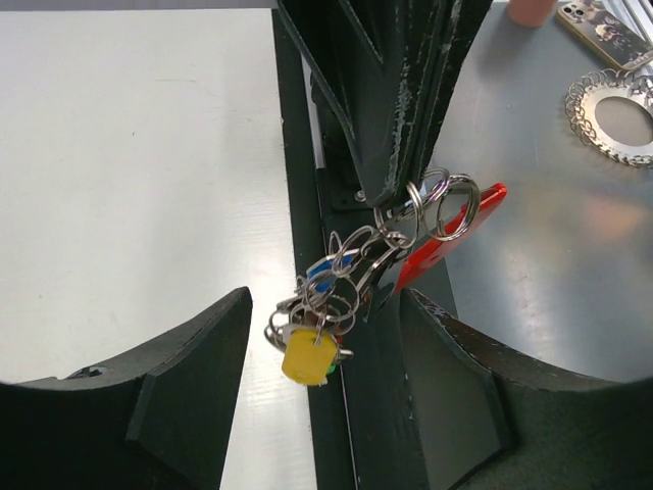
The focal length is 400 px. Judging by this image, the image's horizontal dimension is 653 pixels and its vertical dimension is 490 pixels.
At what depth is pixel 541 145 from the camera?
1.701ft

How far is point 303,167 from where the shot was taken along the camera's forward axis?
1.571ft

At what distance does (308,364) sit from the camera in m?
0.16

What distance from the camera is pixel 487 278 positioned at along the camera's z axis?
441mm

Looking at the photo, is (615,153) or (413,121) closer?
(413,121)

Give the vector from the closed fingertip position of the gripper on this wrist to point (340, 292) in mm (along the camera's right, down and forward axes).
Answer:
(6, -2, 0)

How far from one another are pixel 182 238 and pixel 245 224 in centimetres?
6.9

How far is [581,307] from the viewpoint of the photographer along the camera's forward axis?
0.44 metres

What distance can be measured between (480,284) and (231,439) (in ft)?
0.98

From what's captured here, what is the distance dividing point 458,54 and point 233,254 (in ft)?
1.17

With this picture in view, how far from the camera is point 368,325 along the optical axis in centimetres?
40.8

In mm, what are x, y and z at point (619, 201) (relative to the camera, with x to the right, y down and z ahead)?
(364, -62, 495)

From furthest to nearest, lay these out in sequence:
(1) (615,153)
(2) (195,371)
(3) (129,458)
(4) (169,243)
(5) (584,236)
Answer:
(1) (615,153) → (5) (584,236) → (4) (169,243) → (2) (195,371) → (3) (129,458)

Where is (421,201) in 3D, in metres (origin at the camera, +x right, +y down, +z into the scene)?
(0.030, -0.016, 0.127)

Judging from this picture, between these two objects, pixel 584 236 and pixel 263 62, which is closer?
pixel 584 236

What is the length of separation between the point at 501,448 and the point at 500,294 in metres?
0.41

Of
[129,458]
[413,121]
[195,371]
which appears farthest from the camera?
[413,121]

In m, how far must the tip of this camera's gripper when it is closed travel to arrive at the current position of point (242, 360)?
0.04

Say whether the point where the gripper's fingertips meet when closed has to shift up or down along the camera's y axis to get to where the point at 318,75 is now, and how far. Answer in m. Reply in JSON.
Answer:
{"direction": "up", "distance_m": 0.073}

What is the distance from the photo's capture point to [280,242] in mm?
440

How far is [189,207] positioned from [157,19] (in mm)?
303

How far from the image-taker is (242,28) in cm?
55.8

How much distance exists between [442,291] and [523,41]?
42.8cm

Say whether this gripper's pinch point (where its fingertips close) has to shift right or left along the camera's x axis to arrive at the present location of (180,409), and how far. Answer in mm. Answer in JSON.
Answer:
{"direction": "left", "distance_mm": 28}

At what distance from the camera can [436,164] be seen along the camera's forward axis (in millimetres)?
492

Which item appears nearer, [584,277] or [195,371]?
[195,371]

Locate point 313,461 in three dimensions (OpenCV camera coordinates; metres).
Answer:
(-0.014, 0.191, 0.361)
